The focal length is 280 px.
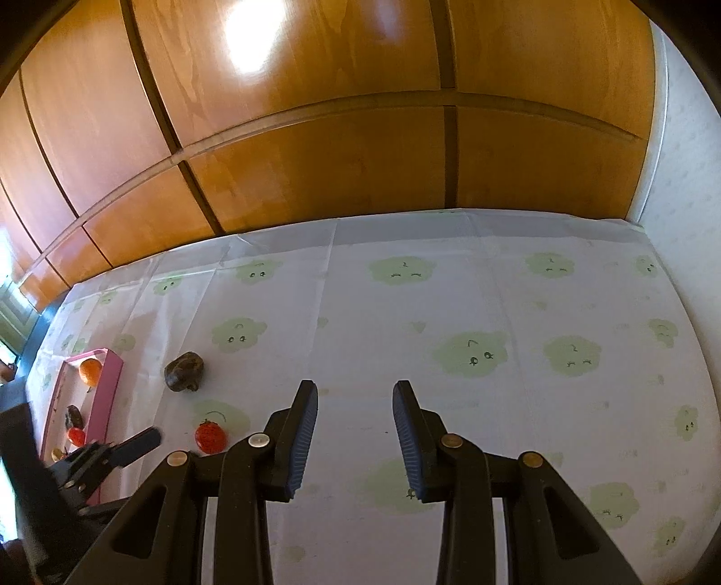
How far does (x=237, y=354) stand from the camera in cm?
26.1

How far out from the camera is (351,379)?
22.7 centimetres

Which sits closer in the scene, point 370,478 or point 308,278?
point 370,478

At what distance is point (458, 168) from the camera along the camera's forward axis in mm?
317

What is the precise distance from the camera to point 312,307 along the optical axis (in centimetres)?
28.1

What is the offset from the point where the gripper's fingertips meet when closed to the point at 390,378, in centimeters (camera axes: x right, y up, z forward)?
(2.8, -1.6, 9.3)

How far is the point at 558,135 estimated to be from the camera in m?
0.242

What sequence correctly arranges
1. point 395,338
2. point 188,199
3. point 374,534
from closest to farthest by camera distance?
point 374,534
point 395,338
point 188,199

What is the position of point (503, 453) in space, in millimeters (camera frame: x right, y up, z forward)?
(110, -104, 167)

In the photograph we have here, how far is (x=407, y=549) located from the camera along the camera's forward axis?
137 millimetres

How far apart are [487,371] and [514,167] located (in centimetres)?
28.9

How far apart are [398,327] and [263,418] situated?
0.472 feet

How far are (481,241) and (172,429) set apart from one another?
40.0 cm

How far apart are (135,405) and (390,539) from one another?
29.8 cm

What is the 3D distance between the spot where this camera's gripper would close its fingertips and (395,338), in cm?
12.1

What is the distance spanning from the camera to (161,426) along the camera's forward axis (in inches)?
8.54

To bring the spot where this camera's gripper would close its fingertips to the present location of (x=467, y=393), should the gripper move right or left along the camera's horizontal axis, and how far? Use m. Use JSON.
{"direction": "right", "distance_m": 0.088}

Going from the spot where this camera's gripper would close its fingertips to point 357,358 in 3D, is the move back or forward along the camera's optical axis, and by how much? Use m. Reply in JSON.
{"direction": "forward", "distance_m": 0.109}

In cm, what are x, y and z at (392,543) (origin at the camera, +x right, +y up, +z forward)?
(2.6, -15.8, 14.2)

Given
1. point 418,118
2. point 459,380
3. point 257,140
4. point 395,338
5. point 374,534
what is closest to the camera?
point 374,534

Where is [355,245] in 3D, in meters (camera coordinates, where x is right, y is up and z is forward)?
(0.000, 0.084, 0.328)

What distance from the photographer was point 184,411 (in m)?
0.228

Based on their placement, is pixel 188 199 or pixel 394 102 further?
pixel 188 199

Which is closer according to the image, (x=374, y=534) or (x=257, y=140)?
(x=374, y=534)

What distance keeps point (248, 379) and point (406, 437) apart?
195mm

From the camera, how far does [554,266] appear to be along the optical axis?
0.263m

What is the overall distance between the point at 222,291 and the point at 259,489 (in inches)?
12.05
